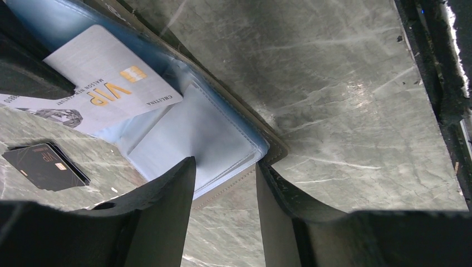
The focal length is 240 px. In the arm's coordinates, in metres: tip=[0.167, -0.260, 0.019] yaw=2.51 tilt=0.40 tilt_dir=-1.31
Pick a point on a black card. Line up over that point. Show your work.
Black card: at (37, 161)
Where the gripper would land: (225, 163)
Offset right in the image ~ -0.201 m
Offset up in the image ~ -0.059 m
Image right, in the arm's axes = (cos(yaw), sin(yaw)) = (cos(2.51), sin(2.51)) = (-0.807, 0.590)
Image up, in the arm's axes = (-sin(yaw), cos(yaw)) = (-0.590, -0.807)
Move = offset right * image right + offset up * image up = -0.201 * (-0.807, 0.590) + (-0.059) * (-0.590, -0.807) = (0.197, -0.071) m
Target = tip + move = (0.167, -0.260) + (0.197, -0.071) = (0.364, -0.331) m
Length of the move = sqrt(0.197**2 + (-0.071)**2) = 0.209 m
Lined up already (within 0.02 m)? 0.209 >= 0.02, so no
